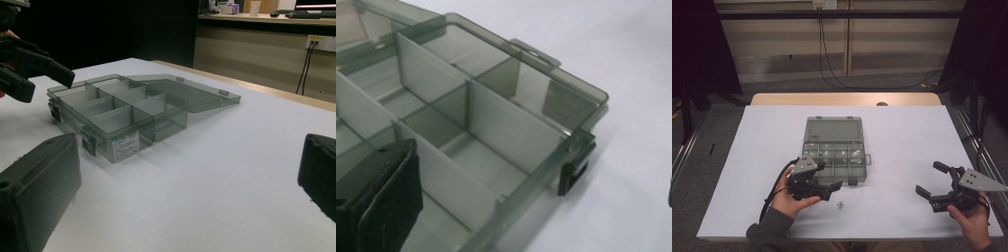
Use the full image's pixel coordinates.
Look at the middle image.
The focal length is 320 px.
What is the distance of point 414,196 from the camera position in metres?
0.090

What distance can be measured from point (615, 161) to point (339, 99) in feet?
0.556

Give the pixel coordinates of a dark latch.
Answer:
[573,167]

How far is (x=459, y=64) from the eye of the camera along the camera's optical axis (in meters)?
0.255

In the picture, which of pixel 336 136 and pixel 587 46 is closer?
pixel 336 136

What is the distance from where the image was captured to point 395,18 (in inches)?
11.06

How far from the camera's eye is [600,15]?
0.361m

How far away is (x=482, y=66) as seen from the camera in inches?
9.38

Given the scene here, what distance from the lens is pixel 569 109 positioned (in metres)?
0.203

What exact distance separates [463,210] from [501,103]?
0.191ft

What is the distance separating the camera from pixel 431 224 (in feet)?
0.515

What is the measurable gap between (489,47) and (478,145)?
0.229 ft

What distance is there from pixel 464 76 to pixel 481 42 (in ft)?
0.180

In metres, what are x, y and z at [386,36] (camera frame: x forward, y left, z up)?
(0.202, 0.072, 0.056)

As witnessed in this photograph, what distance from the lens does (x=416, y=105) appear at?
217 mm

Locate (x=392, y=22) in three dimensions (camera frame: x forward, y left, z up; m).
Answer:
(0.280, 0.095, 0.088)

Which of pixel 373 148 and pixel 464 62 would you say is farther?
pixel 464 62
